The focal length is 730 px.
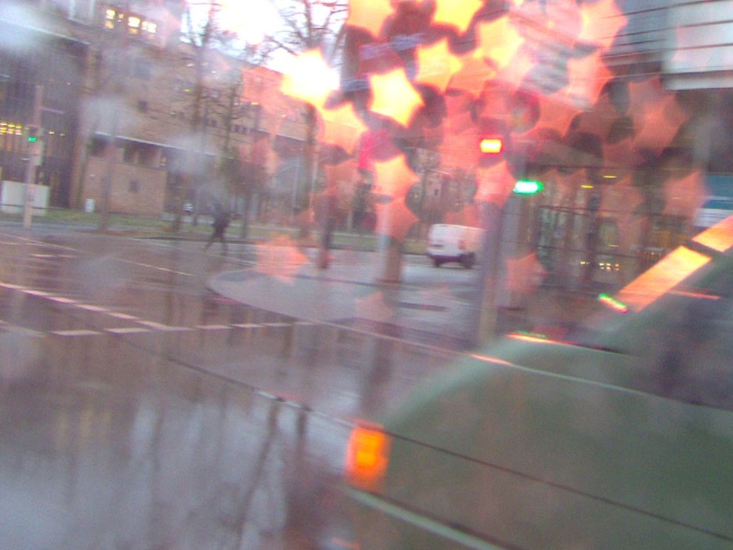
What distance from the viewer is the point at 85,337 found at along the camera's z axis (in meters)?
8.82

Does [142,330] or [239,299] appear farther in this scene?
[239,299]

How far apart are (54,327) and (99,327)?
50cm

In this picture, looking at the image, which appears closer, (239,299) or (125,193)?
(239,299)

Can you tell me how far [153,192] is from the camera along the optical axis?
66938 mm

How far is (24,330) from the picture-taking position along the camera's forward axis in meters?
8.96

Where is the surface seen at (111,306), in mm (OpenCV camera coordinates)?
(-3772, 439, 11659)

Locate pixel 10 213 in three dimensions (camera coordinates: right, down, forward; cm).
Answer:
(-1654, -283, 3703)

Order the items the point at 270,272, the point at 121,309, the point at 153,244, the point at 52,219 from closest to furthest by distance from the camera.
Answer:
the point at 121,309 → the point at 270,272 → the point at 153,244 → the point at 52,219

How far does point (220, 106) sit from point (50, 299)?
1633 inches

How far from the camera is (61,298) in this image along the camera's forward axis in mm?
12207

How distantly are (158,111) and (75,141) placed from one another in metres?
7.36

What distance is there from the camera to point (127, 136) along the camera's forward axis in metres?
64.7

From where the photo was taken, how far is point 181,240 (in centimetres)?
2974

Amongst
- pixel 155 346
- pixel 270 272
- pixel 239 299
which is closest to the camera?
pixel 155 346

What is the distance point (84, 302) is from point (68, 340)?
365cm

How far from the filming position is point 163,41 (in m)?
30.3

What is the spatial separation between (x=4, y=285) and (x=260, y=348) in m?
5.81

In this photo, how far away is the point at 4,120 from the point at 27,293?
49.4 m

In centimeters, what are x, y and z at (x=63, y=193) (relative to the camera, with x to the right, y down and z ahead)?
(-2375, -638, 6193)

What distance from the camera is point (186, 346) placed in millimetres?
8970

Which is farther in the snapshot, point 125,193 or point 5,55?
point 125,193

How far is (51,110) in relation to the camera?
26.3 meters
